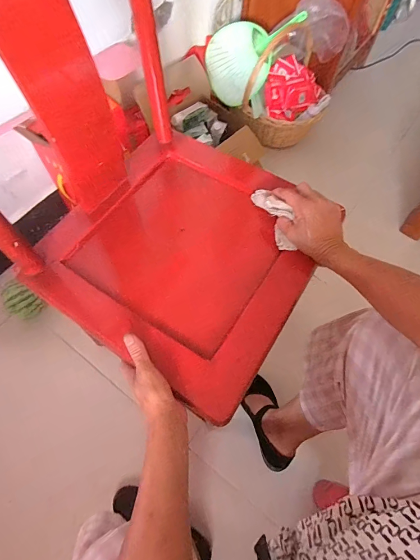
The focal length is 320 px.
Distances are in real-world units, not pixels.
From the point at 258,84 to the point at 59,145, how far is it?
89.3 centimetres

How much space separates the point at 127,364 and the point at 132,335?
0.184ft

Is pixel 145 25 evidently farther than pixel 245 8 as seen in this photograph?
No

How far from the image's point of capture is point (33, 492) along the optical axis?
785 mm

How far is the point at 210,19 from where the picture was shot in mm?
1119

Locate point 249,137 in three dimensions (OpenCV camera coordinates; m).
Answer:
(0.139, -0.501, 1.130)

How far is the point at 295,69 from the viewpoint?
113.4 centimetres

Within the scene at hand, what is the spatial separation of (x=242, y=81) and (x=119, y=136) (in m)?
0.512

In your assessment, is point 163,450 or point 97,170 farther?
point 97,170

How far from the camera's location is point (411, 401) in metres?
0.415

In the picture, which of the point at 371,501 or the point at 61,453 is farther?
the point at 61,453

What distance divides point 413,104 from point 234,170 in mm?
1418

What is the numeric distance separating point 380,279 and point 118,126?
2.510ft

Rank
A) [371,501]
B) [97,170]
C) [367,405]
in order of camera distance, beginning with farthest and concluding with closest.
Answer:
[97,170]
[367,405]
[371,501]

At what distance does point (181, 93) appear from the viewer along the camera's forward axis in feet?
3.452

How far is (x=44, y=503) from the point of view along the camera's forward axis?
79.4 centimetres

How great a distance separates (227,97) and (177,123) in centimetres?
23.3

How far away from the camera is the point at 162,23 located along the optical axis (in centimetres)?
98.1

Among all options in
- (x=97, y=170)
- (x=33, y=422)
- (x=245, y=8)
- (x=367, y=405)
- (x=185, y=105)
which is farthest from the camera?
(x=245, y=8)

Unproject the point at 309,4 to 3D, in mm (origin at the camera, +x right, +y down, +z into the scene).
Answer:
(312, -862, 1009)

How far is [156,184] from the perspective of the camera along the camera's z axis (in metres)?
0.753

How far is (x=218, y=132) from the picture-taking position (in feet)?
3.656

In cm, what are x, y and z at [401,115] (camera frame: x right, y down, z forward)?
(89.8, -76.9, 150.9)
